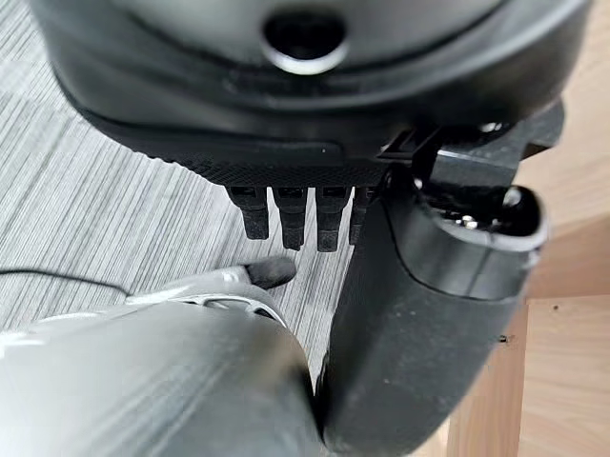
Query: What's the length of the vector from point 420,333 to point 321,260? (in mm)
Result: 613 millimeters
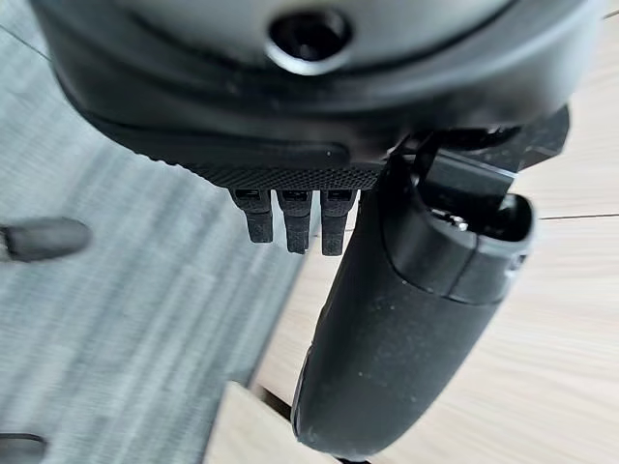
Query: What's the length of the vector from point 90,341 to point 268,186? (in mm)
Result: 626 millimeters
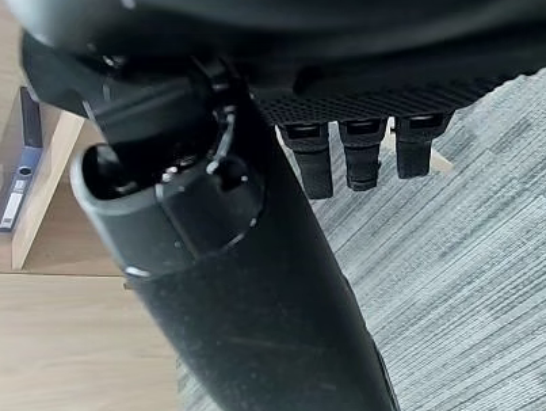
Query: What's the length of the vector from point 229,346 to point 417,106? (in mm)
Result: 55 millimeters
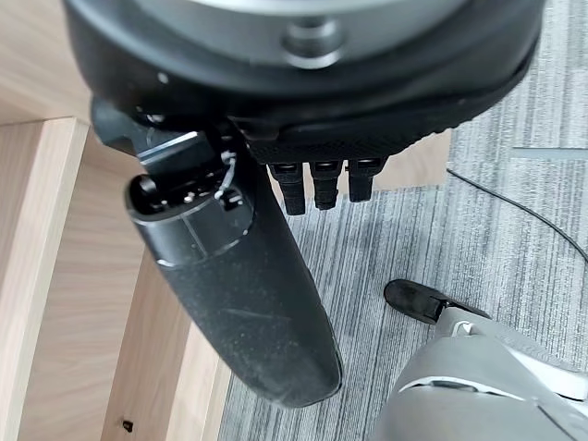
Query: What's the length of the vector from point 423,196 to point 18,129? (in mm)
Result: 698 millimeters
